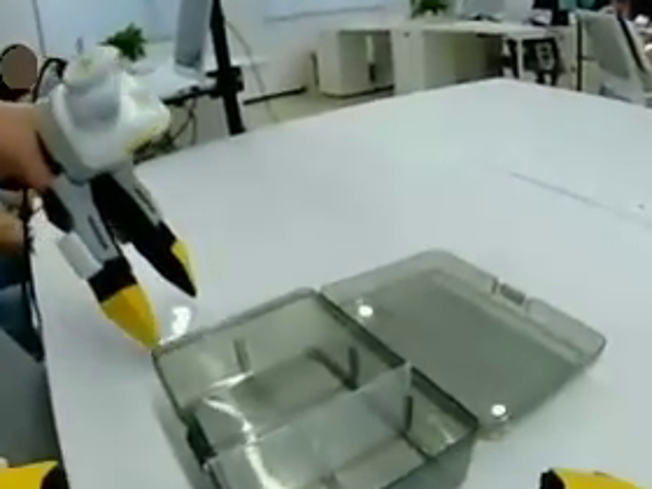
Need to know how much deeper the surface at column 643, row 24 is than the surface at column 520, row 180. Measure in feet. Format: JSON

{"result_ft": 3.4}

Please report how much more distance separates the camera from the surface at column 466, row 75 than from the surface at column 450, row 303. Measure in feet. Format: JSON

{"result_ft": 12.5}

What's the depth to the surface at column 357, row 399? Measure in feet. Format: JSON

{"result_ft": 0.8}

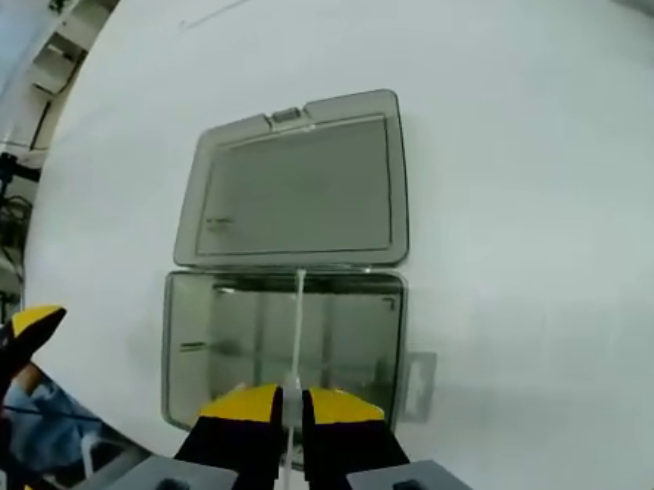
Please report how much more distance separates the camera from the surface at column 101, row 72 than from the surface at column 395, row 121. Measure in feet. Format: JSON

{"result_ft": 0.9}

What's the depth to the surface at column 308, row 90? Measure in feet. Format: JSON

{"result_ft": 0.8}

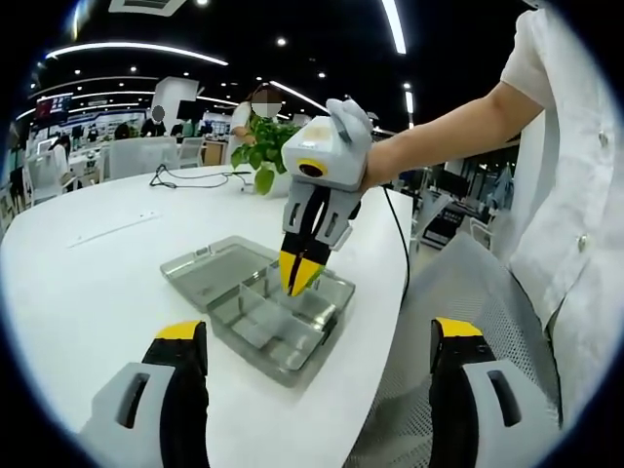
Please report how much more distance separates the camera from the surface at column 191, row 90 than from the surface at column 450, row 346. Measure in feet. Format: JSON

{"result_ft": 12.0}

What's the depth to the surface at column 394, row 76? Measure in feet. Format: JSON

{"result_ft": 10.2}

